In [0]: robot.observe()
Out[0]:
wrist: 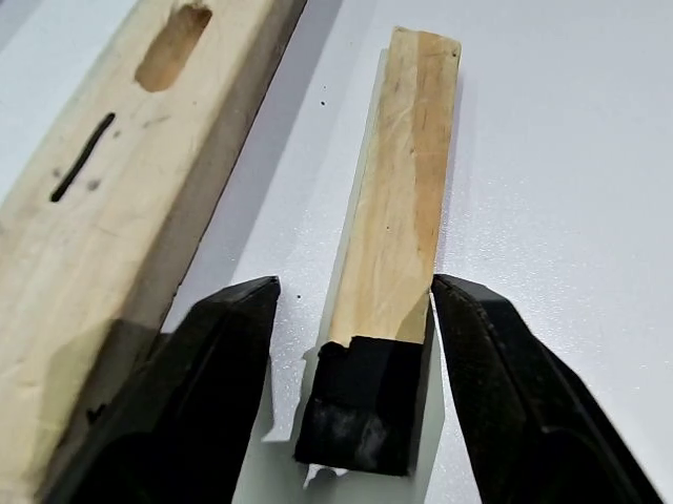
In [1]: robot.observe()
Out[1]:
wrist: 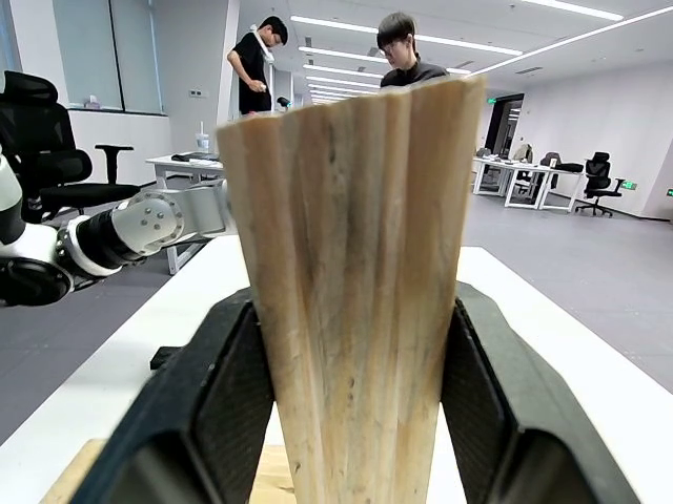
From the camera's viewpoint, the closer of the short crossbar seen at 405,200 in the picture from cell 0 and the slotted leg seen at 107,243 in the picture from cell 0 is the slotted leg.
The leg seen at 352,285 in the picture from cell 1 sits 69 mm from the camera.
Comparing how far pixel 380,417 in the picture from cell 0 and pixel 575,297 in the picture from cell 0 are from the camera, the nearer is pixel 380,417 in the picture from cell 0.
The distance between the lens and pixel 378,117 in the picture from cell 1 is 58 mm.
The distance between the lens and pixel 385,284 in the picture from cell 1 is 68 mm.
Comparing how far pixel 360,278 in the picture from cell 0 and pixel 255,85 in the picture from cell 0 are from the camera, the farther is pixel 255,85 in the picture from cell 0.
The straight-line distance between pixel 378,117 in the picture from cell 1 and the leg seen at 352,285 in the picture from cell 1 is 33 mm.
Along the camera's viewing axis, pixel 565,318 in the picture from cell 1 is 560 mm out.
